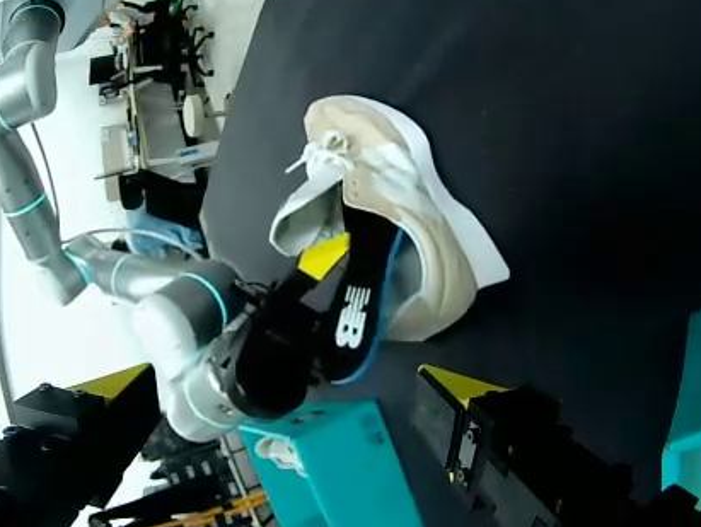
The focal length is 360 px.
<question>How far into the scene is the shoe at [401, 219], counting from the camera?</question>
<answer>0.283 m</answer>
<question>Point [312, 517]: less than 0.4 m from camera?</question>
<answer>no</answer>
<question>Answer this for the image: point [307, 67] closer to the camera than point [130, 203]?</question>
<answer>yes</answer>
